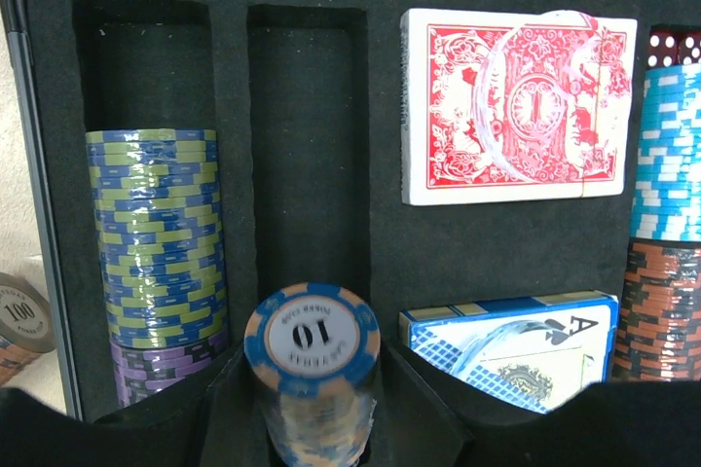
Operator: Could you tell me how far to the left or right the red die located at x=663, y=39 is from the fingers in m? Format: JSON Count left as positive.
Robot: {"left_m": -0.142}
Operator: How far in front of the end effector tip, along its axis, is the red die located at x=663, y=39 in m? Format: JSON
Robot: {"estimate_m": 0.095}
